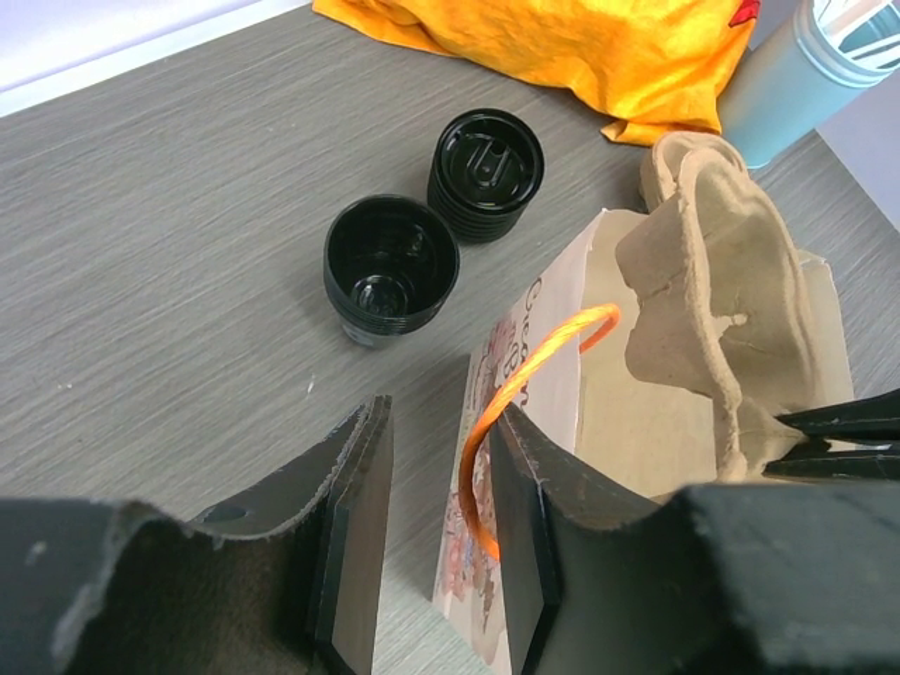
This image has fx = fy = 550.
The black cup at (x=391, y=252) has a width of 4in.
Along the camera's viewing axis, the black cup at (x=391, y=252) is 16in out.
